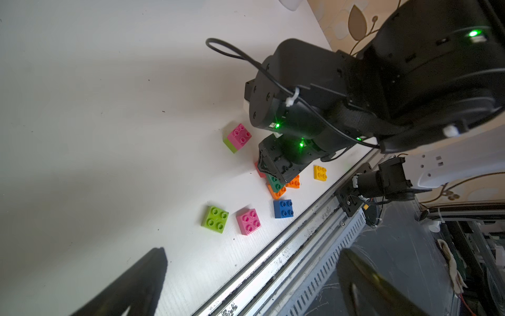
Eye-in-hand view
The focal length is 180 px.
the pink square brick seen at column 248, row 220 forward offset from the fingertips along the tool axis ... 15.8 centimeters
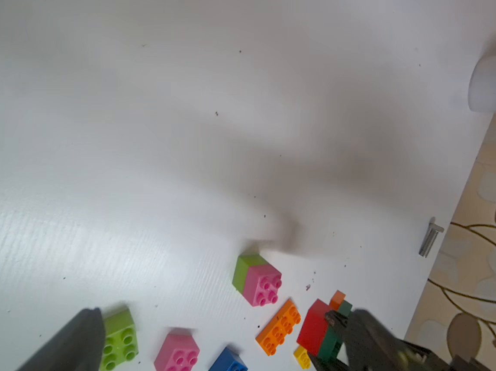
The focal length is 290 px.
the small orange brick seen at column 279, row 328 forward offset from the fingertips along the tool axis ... 17.5 centimeters
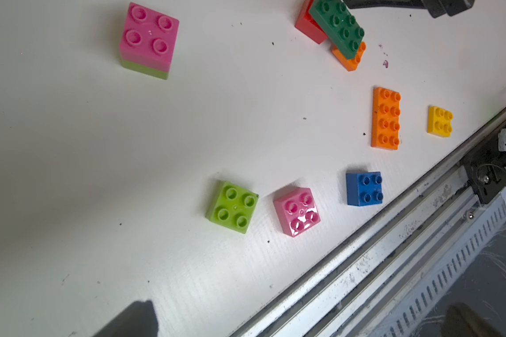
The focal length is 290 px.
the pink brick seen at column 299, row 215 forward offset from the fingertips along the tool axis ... 14.7 centimeters
